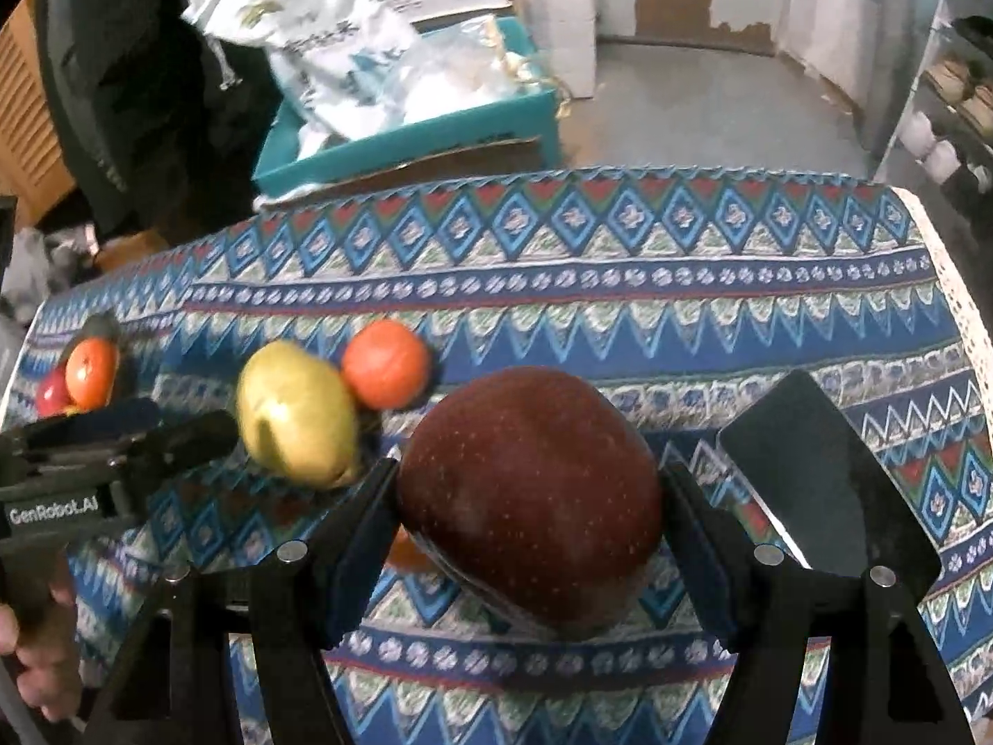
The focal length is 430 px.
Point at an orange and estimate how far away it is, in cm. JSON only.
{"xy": [388, 364], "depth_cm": 19.9}
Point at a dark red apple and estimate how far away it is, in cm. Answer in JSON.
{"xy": [531, 490], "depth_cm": 8.1}
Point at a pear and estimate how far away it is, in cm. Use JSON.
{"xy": [295, 408], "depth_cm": 16.9}
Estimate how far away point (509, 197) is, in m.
0.27
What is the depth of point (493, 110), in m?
0.39
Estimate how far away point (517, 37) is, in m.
0.47
